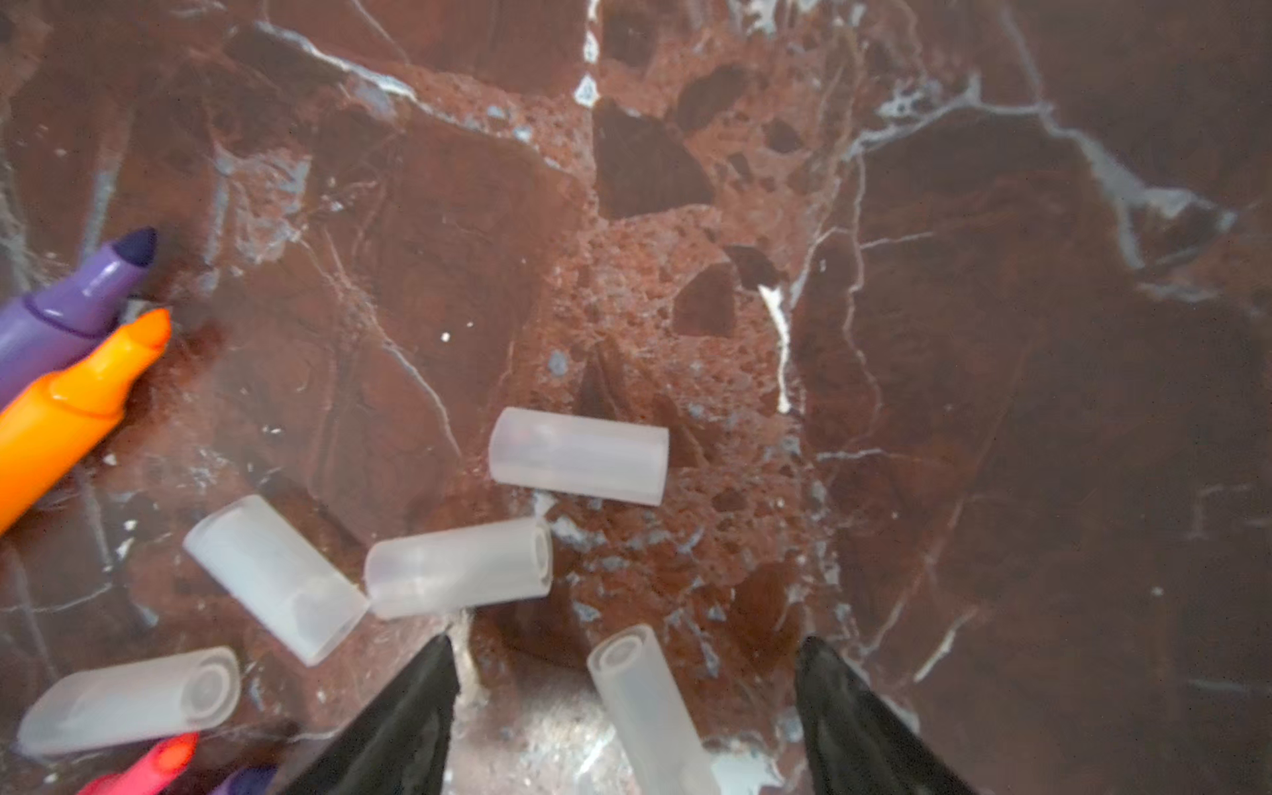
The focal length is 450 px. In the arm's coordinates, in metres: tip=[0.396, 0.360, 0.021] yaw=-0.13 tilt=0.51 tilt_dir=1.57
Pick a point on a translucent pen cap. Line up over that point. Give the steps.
Translucent pen cap: pixel (668, 757)
Where the gripper would land: (614, 656)
Error right in the picture ~ 0.012 m
Error up in the picture ~ -0.023 m
Picture right, in the arm's axes = (cos(yaw), sin(yaw)) = (cos(-0.13), sin(-0.13)) = (0.992, -0.130)
Picture up, in the arm's axes = (-sin(yaw), cos(yaw)) = (0.130, 0.992)
Move = error right * picture right + error up * picture up = 0.012 * (0.992, -0.130) + (-0.023) * (0.130, 0.992) = (0.009, -0.024) m
Target = tip + move = (0.396, 0.360) + (0.009, -0.024) = (0.405, 0.336) m
Length of the move = sqrt(0.009**2 + (-0.024)**2) = 0.026 m
Already lined up (within 0.02 m)? 0.026 >= 0.02, so no
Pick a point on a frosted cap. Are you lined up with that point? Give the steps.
Frosted cap: pixel (254, 553)
Where the gripper would land: (614, 656)
Error right in the picture ~ -0.077 m
Error up in the picture ~ 0.019 m
Picture right, in the arm's axes = (cos(yaw), sin(yaw)) = (cos(-0.13), sin(-0.13)) = (0.992, -0.130)
Picture up, in the arm's axes = (-sin(yaw), cos(yaw)) = (0.130, 0.992)
Move = error right * picture right + error up * picture up = -0.077 * (0.992, -0.130) + 0.019 * (0.130, 0.992) = (-0.074, 0.029) m
Target = tip + move = (0.396, 0.360) + (-0.074, 0.029) = (0.322, 0.389) m
Length of the move = sqrt((-0.074)**2 + 0.029**2) = 0.079 m
Lined up (within 0.02 m)? 0.079 >= 0.02, so no
